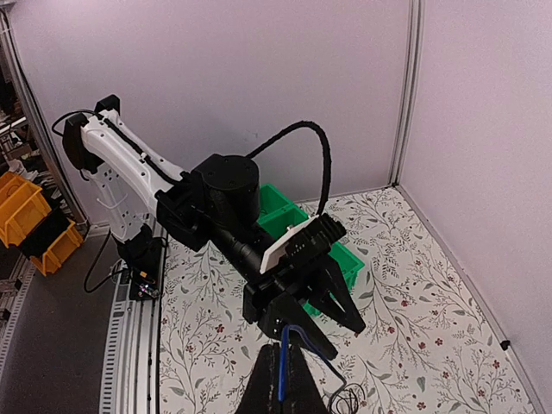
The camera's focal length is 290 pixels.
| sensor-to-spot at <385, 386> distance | 44.4 cm. |
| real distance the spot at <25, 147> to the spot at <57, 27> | 44.1 cm. |
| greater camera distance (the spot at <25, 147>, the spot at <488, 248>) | The spot at <25, 147>. |
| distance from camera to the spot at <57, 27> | 46.8 cm. |
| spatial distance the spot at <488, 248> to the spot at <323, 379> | 45.5 cm. |
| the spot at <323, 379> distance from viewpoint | 47.0 cm. |
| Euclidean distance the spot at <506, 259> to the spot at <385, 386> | 36.3 cm. |
